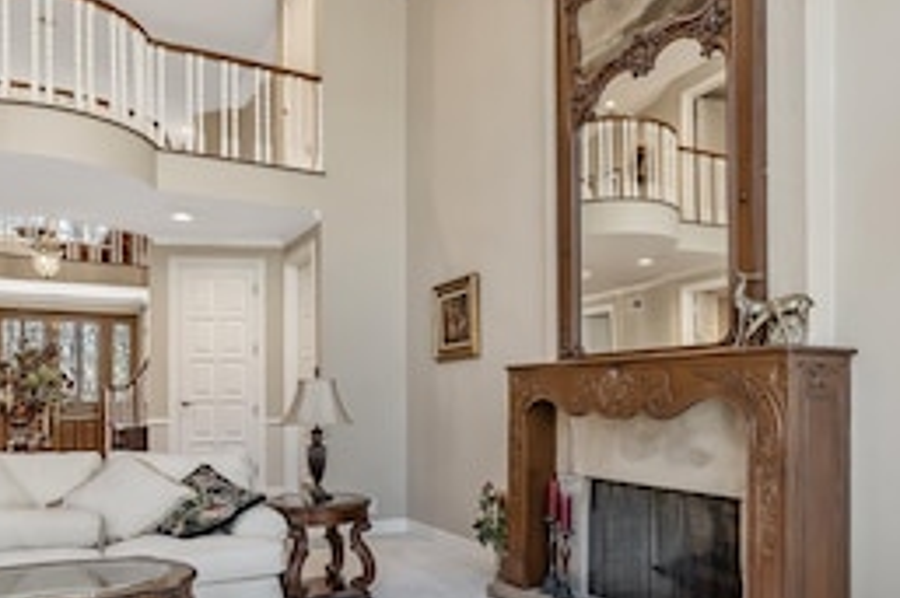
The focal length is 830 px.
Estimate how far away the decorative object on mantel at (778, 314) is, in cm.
309.8
